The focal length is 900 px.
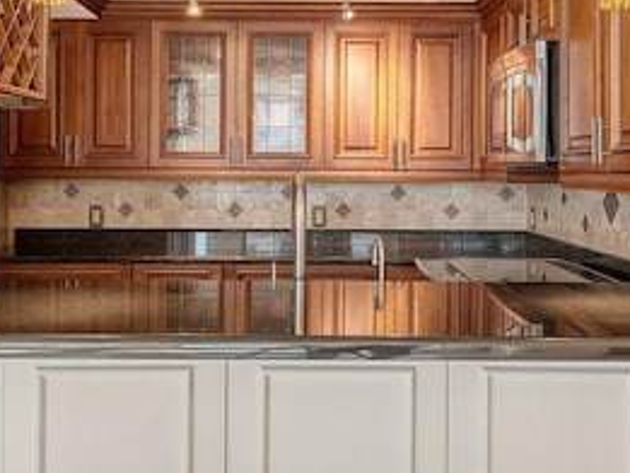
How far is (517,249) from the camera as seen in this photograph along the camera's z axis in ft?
15.4

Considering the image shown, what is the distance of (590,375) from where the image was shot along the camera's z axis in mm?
1795

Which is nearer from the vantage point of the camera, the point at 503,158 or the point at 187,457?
the point at 187,457

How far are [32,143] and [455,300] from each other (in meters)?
2.92

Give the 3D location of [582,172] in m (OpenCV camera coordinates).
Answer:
(0.85, -0.21, 2.85)

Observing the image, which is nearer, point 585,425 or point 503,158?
point 585,425

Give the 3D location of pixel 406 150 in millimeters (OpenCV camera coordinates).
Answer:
(449, -422, 4367)

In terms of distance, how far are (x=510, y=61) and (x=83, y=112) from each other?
2122 mm

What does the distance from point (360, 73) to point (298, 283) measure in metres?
2.20

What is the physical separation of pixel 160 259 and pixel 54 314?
273 cm

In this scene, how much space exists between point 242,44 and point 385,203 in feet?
3.74

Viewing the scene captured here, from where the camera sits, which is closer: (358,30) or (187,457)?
(187,457)

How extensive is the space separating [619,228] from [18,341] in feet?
8.31

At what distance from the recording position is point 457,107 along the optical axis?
4362mm

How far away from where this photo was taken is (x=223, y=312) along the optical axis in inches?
73.8

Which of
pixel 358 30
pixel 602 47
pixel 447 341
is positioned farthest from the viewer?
pixel 358 30

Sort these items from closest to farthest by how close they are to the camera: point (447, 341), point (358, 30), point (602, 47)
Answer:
point (447, 341) < point (602, 47) < point (358, 30)

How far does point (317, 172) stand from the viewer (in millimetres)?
4341

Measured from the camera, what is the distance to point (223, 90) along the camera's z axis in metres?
4.34

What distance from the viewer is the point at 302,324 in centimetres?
175

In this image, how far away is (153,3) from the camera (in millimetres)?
4275

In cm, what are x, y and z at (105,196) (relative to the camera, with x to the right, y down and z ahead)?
(-110, -21, 472)

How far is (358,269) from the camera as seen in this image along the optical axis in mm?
4458
